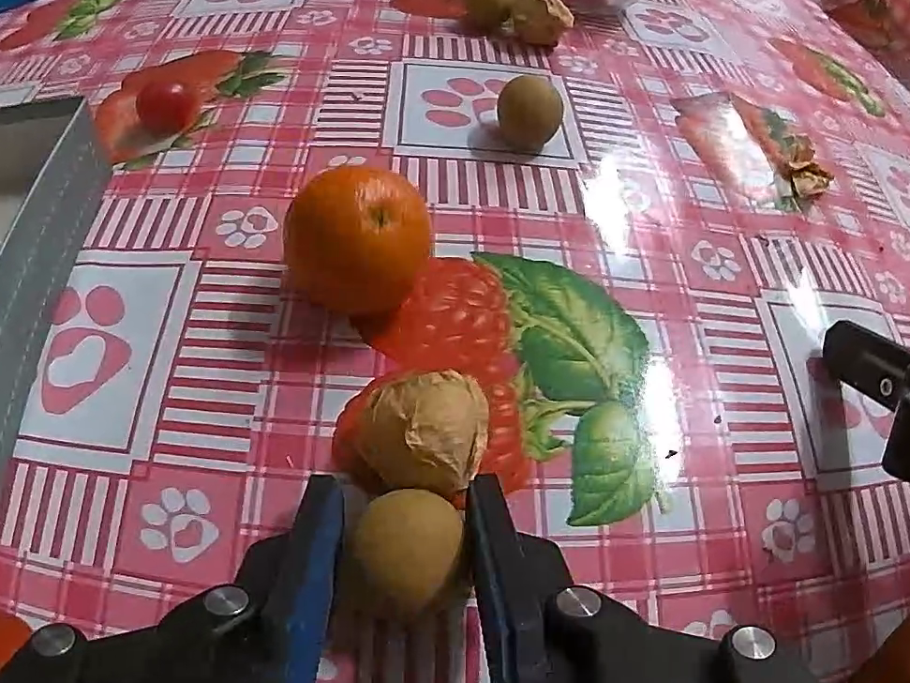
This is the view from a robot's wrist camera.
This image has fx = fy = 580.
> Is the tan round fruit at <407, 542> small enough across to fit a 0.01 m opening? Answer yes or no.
No
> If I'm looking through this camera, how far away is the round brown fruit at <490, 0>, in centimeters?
Somewhere near 24.3 cm.
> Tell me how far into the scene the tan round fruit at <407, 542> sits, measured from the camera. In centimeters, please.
It's roughly 10.2 cm from the lens.
